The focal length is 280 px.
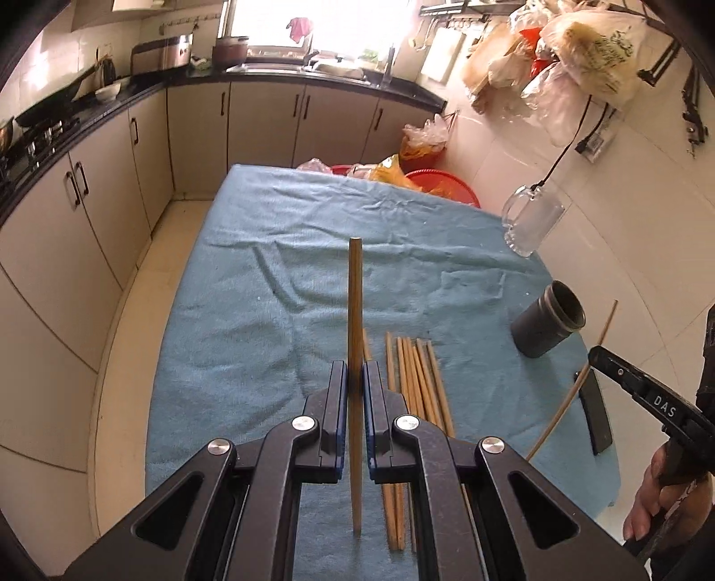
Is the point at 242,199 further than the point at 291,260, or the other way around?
the point at 242,199

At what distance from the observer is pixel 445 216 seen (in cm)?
52.6

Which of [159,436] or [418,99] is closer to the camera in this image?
[159,436]

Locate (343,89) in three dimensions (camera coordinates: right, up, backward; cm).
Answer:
(-5.4, 99.5, -103.8)

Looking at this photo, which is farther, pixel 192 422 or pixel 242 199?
pixel 242 199

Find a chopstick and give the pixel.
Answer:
[355, 313]

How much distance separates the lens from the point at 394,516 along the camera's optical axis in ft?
0.625

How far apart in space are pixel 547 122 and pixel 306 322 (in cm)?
79.2

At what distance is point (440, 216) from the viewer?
1.706 ft

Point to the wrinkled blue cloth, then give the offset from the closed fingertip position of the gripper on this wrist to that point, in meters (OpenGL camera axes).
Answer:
(268, 268), offset (-0.107, 0.071, -0.196)

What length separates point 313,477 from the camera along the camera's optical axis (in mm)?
64

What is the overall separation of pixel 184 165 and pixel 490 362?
65.54 inches

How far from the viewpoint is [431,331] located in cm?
33.7

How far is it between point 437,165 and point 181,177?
143.4cm

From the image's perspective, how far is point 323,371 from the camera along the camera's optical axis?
26.8 centimetres

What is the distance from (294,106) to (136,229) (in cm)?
95.5

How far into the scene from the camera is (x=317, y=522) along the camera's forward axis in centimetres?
17.6

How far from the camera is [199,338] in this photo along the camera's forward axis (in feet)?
0.815

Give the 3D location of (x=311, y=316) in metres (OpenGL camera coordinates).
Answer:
(-0.049, -0.021, -0.303)
